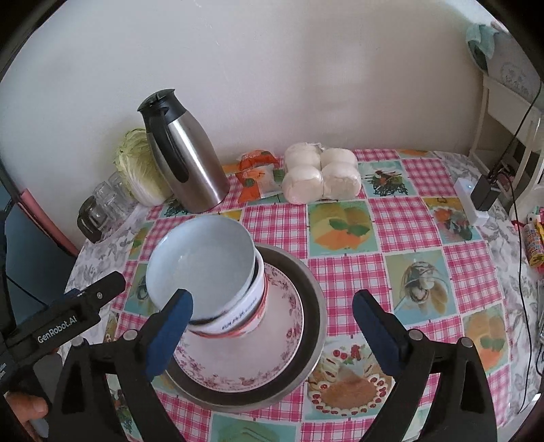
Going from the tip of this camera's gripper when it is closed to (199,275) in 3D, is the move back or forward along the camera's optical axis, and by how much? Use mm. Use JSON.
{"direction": "forward", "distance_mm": 69}

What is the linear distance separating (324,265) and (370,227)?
4.24 inches

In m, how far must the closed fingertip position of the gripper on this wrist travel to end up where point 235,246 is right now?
0.084

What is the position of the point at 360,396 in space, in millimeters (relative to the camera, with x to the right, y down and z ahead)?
(112, 206, 185)

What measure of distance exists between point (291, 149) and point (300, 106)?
0.443 ft

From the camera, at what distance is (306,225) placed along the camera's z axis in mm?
362

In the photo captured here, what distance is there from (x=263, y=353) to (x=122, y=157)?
1.533 feet

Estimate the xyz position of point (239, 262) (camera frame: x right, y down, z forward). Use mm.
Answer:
(-29, 27, 188)

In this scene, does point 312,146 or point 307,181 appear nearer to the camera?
point 307,181

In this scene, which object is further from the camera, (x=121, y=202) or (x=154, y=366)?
(x=121, y=202)

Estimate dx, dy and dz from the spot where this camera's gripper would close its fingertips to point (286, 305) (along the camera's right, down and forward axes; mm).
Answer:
(18, 54, 121)

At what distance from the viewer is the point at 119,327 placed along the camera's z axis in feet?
1.007

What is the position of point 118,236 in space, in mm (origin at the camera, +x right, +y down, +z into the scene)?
(-442, 8, 482)

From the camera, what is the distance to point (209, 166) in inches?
15.71

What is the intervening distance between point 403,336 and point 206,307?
0.148m

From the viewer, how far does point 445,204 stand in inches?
12.38

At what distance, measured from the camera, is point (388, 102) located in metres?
0.381

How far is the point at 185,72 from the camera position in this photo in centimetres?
35.3

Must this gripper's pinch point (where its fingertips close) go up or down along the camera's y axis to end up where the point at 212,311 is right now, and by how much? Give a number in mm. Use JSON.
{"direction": "down", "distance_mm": 27}

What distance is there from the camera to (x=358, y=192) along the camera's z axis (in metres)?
0.357

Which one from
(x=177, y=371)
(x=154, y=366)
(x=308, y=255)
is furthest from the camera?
(x=308, y=255)

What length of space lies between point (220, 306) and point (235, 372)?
116 millimetres

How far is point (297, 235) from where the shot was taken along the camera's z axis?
35.4cm

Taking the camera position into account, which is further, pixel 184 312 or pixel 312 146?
pixel 312 146

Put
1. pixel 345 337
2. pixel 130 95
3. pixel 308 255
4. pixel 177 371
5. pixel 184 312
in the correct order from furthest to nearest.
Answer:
pixel 130 95 → pixel 308 255 → pixel 345 337 → pixel 177 371 → pixel 184 312

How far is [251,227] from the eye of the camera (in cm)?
38.6

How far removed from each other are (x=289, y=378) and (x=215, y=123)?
0.549 metres
